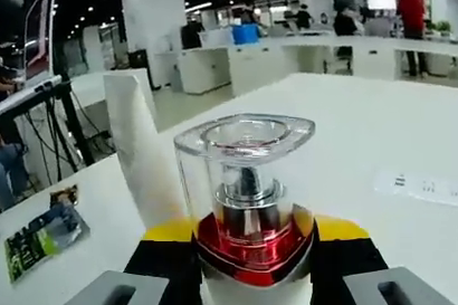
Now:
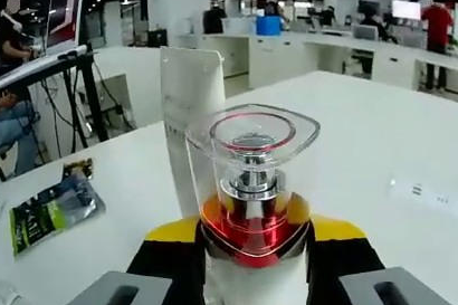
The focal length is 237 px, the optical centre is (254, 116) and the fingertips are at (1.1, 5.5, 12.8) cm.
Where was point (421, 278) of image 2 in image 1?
[423, 277]
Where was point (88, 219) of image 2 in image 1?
[76, 243]
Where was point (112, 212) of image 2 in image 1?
[98, 235]
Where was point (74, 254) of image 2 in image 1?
[65, 277]
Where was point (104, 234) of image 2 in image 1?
[92, 256]
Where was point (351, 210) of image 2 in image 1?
[346, 210]
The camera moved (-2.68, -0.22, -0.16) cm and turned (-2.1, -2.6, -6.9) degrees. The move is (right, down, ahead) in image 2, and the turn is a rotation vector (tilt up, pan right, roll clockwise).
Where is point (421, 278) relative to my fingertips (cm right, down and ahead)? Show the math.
In image 1: (423, 277)
Lens distortion: too large to triangulate
Depth ≈ 13.6 cm
Right of the camera ≈ 15.3 cm
Down from the camera ≈ 14.9 cm
From the fingertips = (right, down, depth) − fingertips = (15.3, 14.9, 13.6) − (1.1, 5.5, 12.8) = (14.2, 9.4, 0.8) cm
Between the fingers? no
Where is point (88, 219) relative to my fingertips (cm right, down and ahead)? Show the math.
In image 1: (76, 243)
Lens distortion: too large to triangulate
Depth ≈ 21.3 cm
Right of the camera ≈ -19.9 cm
Down from the camera ≈ 12.4 cm
From the fingertips = (right, down, depth) − fingertips = (-19.9, 12.4, 21.3) − (1.1, 5.5, 12.8) = (-21.0, 6.9, 8.5) cm
Between the fingers? no
